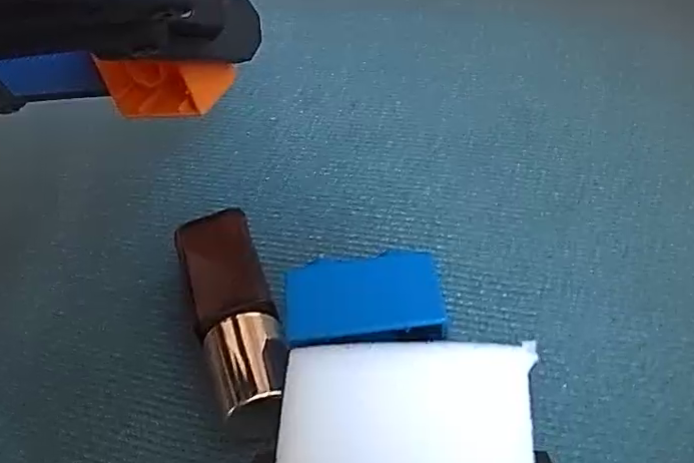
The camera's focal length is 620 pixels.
What's the end-to-end length of the blue toy brick near column 339, row 300? Give it in mm. -> 31
